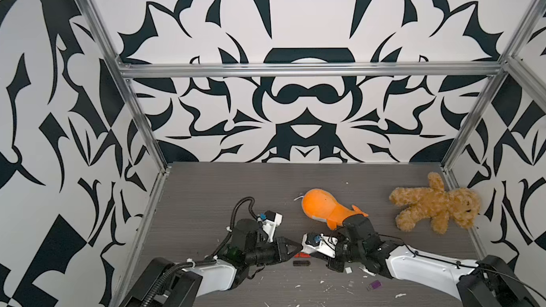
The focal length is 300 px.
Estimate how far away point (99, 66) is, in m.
0.879
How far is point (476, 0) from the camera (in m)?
0.817
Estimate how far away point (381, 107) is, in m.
1.079
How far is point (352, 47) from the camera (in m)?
0.907
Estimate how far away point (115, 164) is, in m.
0.964
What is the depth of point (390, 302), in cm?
87.8
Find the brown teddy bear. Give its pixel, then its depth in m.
(460, 206), 1.000 m
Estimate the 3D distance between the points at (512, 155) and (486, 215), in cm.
22.7
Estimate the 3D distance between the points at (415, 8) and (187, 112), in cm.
78.5
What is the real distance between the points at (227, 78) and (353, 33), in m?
0.413
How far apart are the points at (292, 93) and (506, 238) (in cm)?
83.3
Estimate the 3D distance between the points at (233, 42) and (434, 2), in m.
0.568
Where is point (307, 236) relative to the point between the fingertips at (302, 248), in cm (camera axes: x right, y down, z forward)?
1.1, -4.7, -10.4
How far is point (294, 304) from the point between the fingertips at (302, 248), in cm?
16.6
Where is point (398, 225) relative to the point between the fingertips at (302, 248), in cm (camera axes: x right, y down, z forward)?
32.3, -5.4, 12.5
